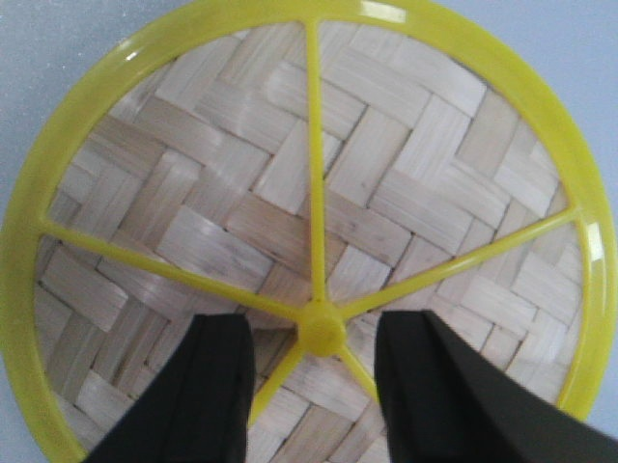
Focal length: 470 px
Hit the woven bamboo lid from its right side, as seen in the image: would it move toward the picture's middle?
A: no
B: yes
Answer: A
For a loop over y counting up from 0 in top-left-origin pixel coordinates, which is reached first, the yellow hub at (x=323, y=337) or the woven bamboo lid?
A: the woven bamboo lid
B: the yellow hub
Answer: A
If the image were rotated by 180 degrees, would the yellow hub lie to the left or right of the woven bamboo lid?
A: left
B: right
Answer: A
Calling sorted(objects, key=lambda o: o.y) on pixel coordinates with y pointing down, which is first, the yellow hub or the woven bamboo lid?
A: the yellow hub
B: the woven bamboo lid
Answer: B
